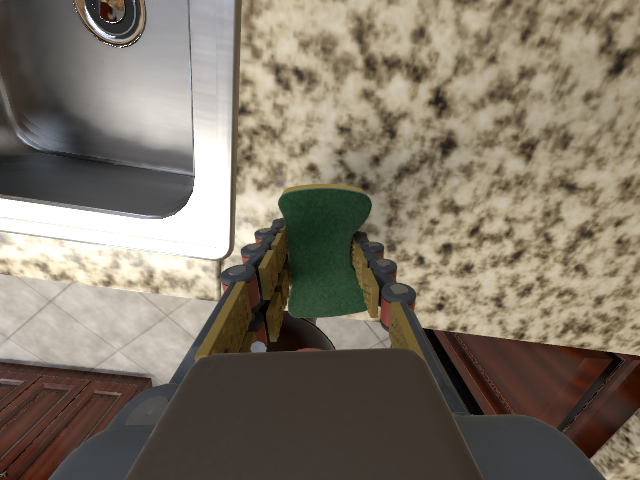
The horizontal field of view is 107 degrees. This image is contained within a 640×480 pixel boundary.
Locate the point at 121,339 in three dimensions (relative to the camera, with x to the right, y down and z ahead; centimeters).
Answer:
(-122.5, 61.4, 147.7)

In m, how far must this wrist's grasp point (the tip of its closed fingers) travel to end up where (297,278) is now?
0.02

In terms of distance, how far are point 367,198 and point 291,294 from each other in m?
0.09

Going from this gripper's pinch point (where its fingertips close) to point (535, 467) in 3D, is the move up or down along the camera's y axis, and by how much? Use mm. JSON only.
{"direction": "down", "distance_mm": 23}

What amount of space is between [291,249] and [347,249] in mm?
38

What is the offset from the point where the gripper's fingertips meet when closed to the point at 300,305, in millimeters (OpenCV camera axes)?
(-15, 39, 12)

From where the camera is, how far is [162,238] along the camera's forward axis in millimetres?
243

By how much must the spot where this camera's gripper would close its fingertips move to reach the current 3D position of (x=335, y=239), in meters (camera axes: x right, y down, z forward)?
(0.010, -0.011, -0.008)

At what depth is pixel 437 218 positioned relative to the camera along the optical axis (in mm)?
239

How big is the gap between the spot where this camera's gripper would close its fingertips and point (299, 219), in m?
0.03

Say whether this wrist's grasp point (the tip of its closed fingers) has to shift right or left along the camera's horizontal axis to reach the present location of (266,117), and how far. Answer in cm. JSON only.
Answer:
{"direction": "left", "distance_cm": 4.7}

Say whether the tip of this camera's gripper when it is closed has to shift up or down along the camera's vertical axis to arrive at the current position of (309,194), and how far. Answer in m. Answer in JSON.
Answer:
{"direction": "up", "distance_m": 0.039}

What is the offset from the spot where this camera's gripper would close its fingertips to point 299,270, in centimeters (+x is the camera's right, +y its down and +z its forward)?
(-1.5, 1.1, 0.1)

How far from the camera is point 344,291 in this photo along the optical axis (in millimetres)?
175

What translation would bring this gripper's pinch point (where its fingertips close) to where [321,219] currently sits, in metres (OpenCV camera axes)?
(0.000, -0.024, -0.012)

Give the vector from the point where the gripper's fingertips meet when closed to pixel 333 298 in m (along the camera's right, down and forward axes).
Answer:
(0.009, 0.033, 0.009)

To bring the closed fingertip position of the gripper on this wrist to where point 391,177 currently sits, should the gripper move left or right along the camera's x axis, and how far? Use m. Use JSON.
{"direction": "right", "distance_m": 0.066}

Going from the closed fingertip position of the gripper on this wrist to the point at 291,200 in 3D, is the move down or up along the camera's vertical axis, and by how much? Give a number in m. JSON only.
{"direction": "up", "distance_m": 0.035}

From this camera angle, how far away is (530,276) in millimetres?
264

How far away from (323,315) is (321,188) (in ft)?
0.32
